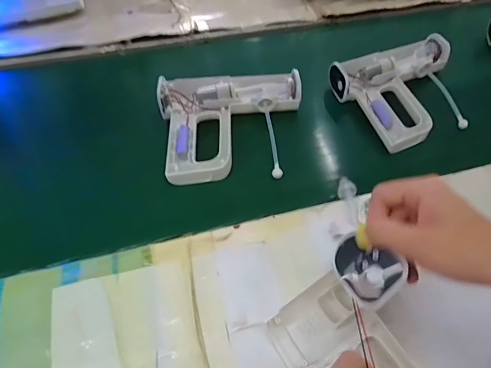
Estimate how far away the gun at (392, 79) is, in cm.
60.7
